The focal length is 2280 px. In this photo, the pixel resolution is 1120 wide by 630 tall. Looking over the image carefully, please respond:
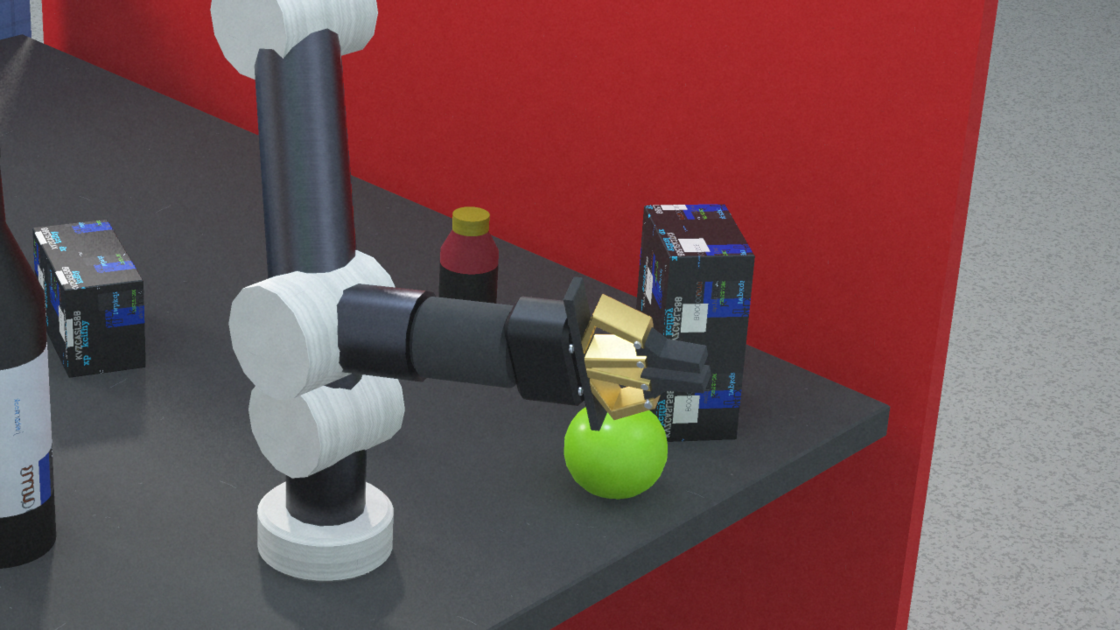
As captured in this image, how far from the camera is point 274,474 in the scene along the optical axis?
1.672m

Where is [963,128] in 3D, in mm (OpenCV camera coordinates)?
(309, -143, 1746)

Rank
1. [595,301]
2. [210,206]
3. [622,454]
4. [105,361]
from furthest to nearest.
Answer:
1. [210,206]
2. [595,301]
3. [105,361]
4. [622,454]

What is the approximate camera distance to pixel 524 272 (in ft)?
6.592

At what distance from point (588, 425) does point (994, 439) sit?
224.4 centimetres

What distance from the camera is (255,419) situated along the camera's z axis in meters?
1.529

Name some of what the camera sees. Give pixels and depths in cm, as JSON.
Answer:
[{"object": "box", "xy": [90, 297], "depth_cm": 176.5}]

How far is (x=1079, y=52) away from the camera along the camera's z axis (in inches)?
219.20

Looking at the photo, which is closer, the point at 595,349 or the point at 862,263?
the point at 595,349

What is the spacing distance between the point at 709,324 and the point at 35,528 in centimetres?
51.3

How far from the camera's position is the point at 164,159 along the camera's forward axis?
7.199ft

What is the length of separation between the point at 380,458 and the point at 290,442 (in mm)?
198

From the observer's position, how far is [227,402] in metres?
1.767

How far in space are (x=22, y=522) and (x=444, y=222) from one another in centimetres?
65.9

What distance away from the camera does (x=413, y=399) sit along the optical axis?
1.787 metres

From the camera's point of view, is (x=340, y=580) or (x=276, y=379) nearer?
(x=276, y=379)

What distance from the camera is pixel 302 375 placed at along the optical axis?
1329 mm

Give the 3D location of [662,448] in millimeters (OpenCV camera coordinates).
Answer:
(74, 96, 1646)
